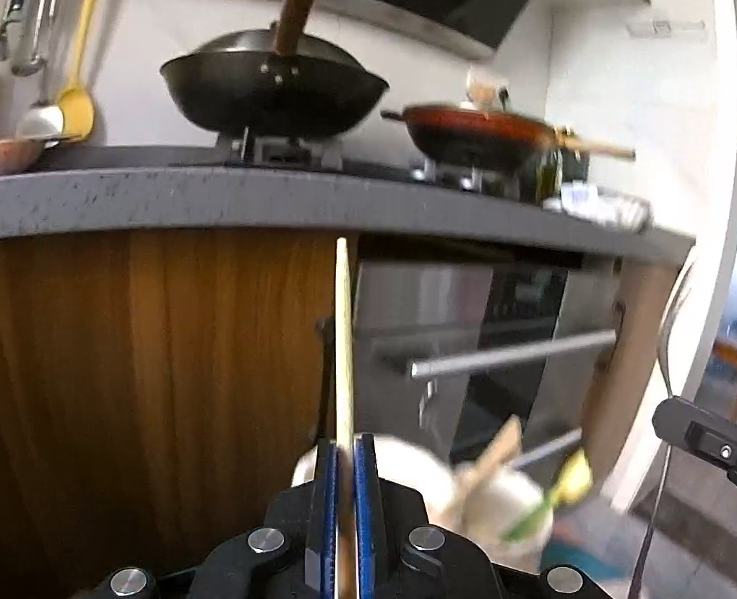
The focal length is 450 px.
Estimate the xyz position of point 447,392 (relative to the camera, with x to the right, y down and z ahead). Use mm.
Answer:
(106, 123, 577)

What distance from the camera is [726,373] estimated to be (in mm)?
2489

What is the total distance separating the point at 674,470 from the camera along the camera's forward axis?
4.441 ft

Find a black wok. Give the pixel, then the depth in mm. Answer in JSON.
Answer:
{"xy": [274, 83], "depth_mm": 507}

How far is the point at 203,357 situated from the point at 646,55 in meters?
1.406

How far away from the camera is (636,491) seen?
42.84 inches

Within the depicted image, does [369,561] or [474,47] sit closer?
[369,561]

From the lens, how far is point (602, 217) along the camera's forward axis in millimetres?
885

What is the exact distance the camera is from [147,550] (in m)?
0.396

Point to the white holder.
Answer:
[405,479]

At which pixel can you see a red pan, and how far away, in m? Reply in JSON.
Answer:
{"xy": [480, 131], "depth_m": 0.757}

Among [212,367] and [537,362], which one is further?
[537,362]

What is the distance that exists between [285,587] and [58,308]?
32.9 centimetres

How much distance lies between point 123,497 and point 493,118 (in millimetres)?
797

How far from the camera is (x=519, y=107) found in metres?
1.274

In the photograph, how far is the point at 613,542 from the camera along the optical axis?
3.231ft

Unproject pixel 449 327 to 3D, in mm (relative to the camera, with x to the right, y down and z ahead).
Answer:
(100, 34, 540)

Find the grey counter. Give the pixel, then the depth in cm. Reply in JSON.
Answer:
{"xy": [203, 202], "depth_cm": 31.3}

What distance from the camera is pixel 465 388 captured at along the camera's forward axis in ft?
1.956

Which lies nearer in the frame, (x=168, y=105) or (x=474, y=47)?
(x=168, y=105)

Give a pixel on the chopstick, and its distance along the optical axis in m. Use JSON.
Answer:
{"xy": [342, 337], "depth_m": 0.149}

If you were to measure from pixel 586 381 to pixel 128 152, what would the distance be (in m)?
1.007
